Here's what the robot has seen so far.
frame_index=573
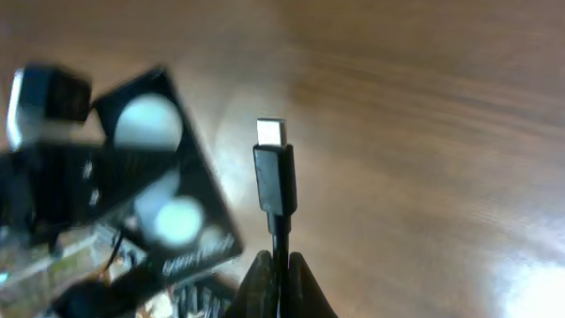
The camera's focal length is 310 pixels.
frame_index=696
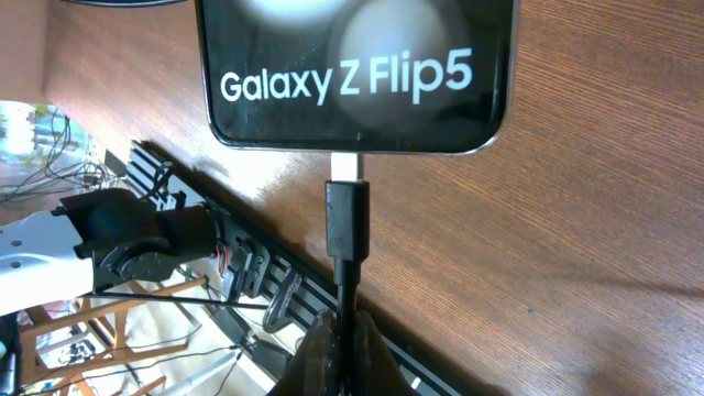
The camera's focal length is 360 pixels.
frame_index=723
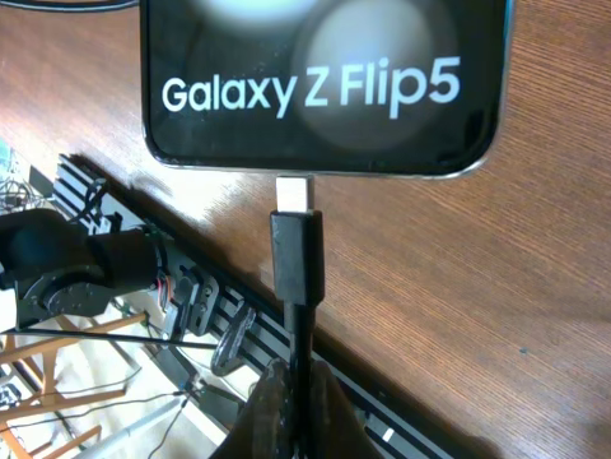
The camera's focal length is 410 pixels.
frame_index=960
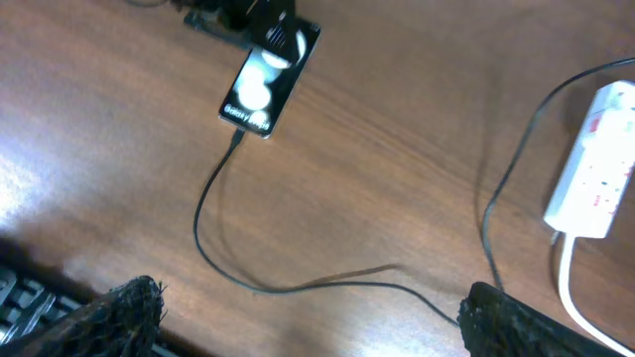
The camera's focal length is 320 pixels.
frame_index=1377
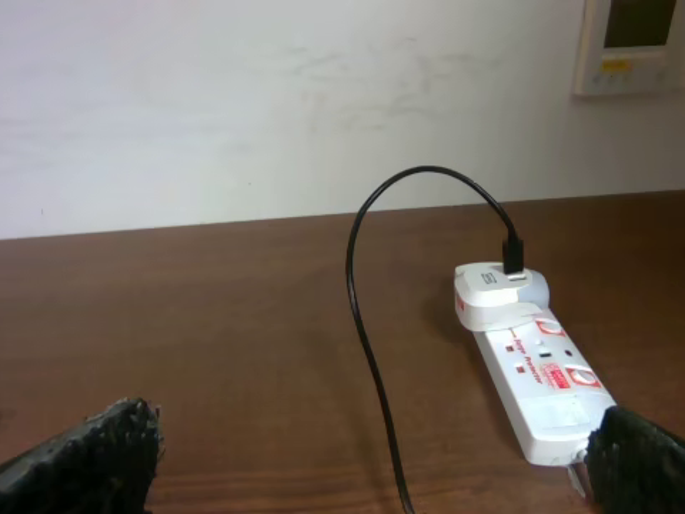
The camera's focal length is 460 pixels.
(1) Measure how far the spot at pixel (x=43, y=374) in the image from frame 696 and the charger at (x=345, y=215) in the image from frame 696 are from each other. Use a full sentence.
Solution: The spot at pixel (x=43, y=374) in the image from frame 696 and the charger at (x=345, y=215) in the image from frame 696 sit about 1.817 metres from each other.
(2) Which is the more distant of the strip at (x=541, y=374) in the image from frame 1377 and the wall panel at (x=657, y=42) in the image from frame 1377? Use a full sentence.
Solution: Comparing the wall panel at (x=657, y=42) in the image from frame 1377 and the strip at (x=541, y=374) in the image from frame 1377, the more distant object is the wall panel.
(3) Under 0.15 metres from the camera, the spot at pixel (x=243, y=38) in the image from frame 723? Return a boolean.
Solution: true
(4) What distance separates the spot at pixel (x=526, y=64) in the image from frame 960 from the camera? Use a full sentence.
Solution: The spot at pixel (x=526, y=64) in the image from frame 960 appears at a camera distance of 0.436 metres.
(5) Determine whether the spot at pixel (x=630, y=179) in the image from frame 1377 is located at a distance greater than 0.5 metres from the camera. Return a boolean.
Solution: true
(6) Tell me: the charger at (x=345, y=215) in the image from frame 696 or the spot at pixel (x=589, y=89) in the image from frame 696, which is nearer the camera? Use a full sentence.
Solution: In the depth comparison of the charger at (x=345, y=215) in the image from frame 696 and the spot at pixel (x=589, y=89) in the image from frame 696, the closer one is the charger at (x=345, y=215) in the image from frame 696.
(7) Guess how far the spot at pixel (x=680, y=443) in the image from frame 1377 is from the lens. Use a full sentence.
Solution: In camera coordinates, the spot at pixel (x=680, y=443) in the image from frame 1377 has a depth of 0.070 metres.
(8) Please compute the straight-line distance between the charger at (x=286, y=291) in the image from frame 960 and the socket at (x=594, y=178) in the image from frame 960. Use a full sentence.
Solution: The straight-line distance between the charger at (x=286, y=291) in the image from frame 960 and the socket at (x=594, y=178) in the image from frame 960 is 0.400 metres.
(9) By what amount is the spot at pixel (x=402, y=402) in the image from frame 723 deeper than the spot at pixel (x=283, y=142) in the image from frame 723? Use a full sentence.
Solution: The depth offset of the spot at pixel (x=402, y=402) in the image from frame 723 relative to the spot at pixel (x=283, y=142) in the image from frame 723 is 0.253 metres.
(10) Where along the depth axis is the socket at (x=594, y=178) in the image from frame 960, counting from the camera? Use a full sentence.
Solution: The camera is separated from the socket at (x=594, y=178) in the image from frame 960 by 0.391 metres.
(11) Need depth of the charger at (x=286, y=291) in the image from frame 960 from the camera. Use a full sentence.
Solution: Seen from the camera, the charger at (x=286, y=291) in the image from frame 960 lies at a depth of 0.381 metres.
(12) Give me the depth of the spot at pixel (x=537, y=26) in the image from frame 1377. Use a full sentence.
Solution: The camera depth at the spot at pixel (x=537, y=26) in the image from frame 1377 is 0.529 metres.
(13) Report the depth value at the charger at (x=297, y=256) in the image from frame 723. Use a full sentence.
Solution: The depth of the charger at (x=297, y=256) in the image from frame 723 is 0.086 metres.
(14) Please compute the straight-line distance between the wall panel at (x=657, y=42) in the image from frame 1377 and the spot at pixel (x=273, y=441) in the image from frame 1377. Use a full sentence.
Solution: The segment joining the wall panel at (x=657, y=42) in the image from frame 1377 and the spot at pixel (x=273, y=441) in the image from frame 1377 has a length of 0.616 metres.
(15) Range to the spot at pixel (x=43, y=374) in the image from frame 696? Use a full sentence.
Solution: The distance from the camera to the spot at pixel (x=43, y=374) in the image from frame 696 comes out to 1.330 metres.
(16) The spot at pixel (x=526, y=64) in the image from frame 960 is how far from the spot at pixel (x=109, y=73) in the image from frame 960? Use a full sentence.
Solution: The straight-line distance between the spot at pixel (x=109, y=73) in the image from frame 960 and the spot at pixel (x=526, y=64) in the image from frame 960 is 0.549 metres.
